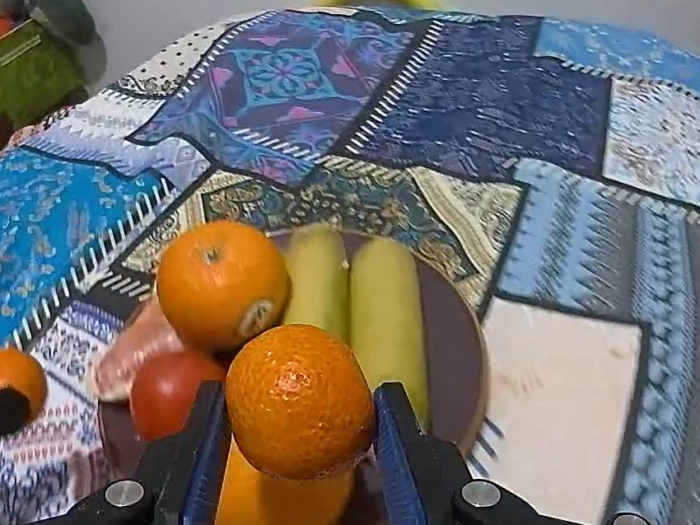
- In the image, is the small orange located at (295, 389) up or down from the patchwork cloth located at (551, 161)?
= down
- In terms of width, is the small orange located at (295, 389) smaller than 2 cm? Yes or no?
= no
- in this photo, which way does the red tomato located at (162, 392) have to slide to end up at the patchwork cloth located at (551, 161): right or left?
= right
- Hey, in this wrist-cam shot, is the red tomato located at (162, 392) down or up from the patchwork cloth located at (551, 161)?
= down
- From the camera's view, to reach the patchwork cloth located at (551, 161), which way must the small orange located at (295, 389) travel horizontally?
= right
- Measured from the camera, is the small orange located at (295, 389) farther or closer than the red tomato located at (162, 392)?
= closer
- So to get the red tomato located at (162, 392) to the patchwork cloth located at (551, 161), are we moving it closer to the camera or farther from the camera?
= farther
